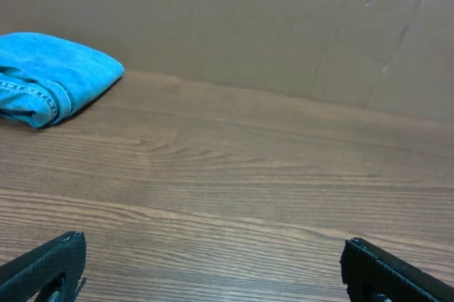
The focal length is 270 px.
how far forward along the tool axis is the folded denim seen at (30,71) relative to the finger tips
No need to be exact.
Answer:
Still 33cm.
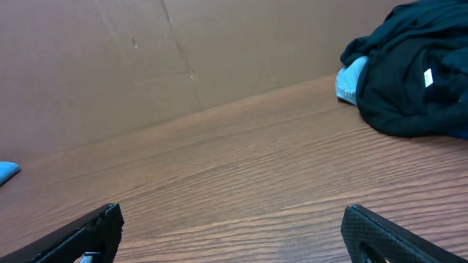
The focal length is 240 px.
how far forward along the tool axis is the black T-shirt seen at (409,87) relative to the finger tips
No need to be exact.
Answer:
Still 26cm.
